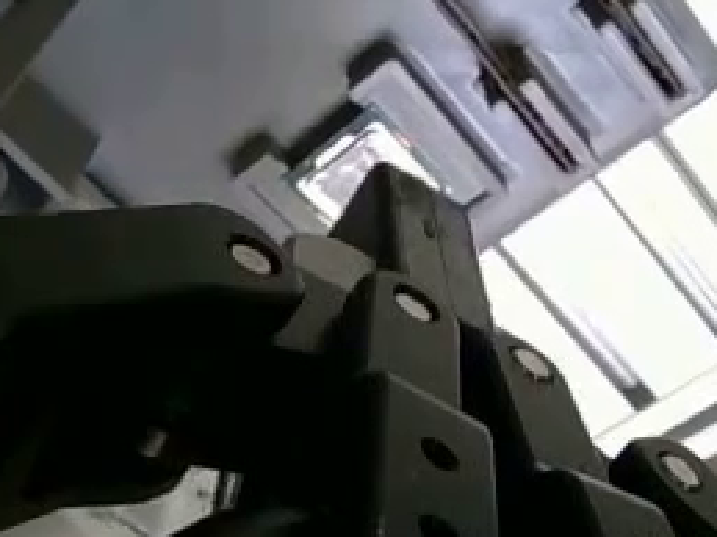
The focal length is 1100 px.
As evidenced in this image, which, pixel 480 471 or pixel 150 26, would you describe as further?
pixel 150 26

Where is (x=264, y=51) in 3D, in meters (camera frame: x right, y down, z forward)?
(-0.027, -0.063, 0.318)

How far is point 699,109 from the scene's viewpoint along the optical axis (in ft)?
1.103

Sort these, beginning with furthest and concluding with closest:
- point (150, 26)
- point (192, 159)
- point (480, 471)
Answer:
point (192, 159) > point (150, 26) > point (480, 471)

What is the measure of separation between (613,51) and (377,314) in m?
0.204

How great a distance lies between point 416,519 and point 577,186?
27.1 cm

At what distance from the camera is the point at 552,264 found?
365 mm

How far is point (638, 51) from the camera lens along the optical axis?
295mm

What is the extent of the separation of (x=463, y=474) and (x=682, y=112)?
0.257 meters

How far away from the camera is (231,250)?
11.1 centimetres

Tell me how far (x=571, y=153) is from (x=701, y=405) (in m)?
0.121

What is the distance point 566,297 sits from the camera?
1.221ft

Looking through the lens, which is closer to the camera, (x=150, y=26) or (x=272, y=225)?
(x=150, y=26)

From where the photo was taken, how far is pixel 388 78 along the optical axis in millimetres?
315

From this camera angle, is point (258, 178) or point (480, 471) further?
point (258, 178)

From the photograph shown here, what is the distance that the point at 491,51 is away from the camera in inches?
12.44

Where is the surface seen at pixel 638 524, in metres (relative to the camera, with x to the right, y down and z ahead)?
(0.024, 0.022, 0.095)

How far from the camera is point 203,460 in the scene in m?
0.109

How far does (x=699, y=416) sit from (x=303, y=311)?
1.031 feet

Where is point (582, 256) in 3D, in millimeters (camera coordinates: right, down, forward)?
(75, -4, 363)

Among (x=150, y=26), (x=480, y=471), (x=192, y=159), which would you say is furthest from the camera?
(x=192, y=159)

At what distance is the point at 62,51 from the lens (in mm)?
319

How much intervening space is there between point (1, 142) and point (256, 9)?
0.262 feet
